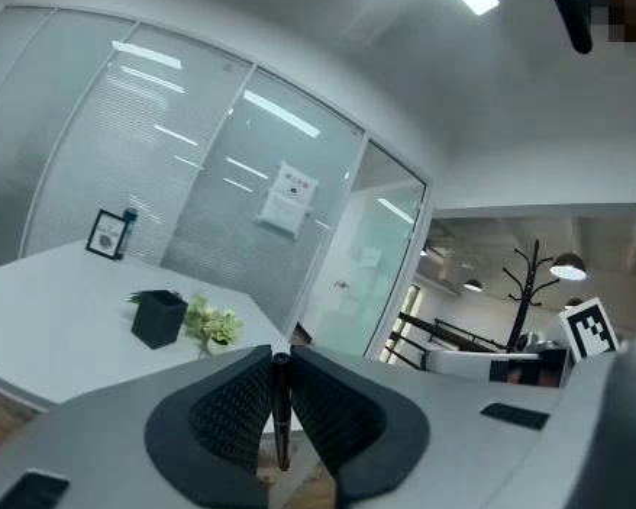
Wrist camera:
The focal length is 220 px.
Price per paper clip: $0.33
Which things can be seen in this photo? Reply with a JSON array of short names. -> ["gripper", "black pen-like object", "white table", "black square container", "green plant", "small framed picture", "glass partition", "paper notices", "coat rack", "pendant lamps", "black-and-white square marker tag"]
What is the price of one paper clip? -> One paper clip costs $0.33.
In three-dimensional space, how far apart are pixel (457, 132) and the pen holder near (158, 316)? -> 336 cm
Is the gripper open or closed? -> Closed on a dark pen-like object
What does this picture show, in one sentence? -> A gripper holds a dark pen-like object near a white table with a black container, a plant and a small frame, in an office with glass partitions.
